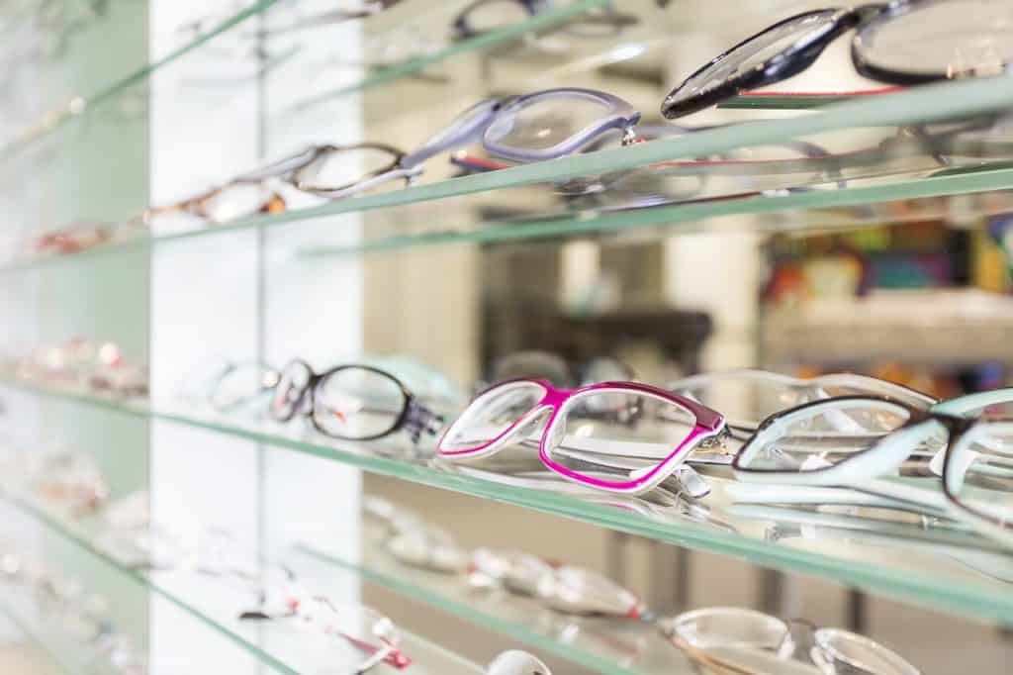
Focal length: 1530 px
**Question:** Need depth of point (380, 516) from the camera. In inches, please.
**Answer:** 34 in

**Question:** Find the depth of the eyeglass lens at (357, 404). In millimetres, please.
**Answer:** 723 mm

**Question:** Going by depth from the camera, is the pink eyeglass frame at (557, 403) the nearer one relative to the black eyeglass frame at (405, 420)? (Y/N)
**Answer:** Y

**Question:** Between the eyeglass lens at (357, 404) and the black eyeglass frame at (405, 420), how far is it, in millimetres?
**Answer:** 51 mm

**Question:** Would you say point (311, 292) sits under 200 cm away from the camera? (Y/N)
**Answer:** Y

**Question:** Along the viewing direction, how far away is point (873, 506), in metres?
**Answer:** 0.52 m

